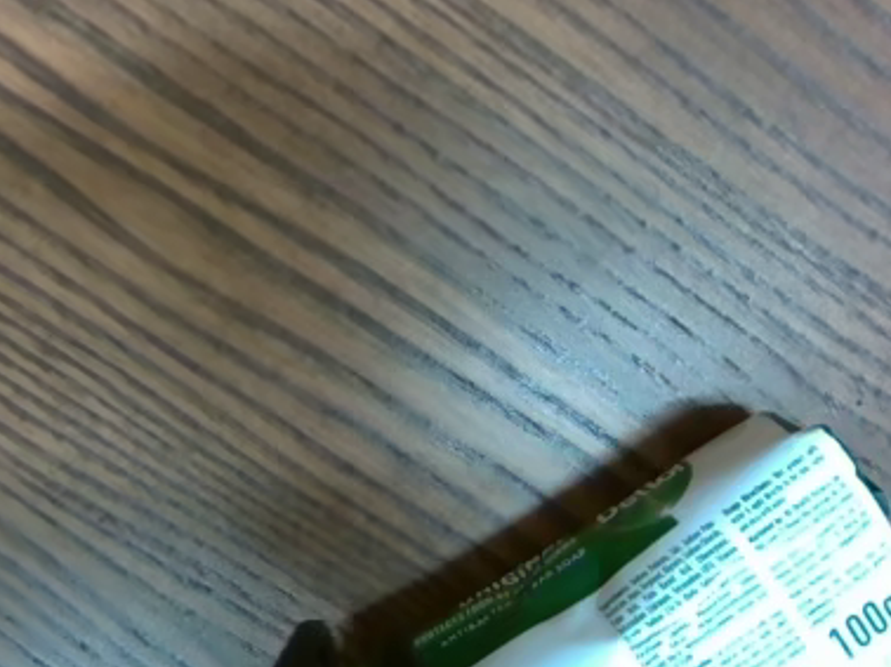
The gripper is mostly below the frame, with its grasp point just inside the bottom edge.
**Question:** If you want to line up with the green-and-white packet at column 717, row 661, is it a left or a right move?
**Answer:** From what I can see, right.

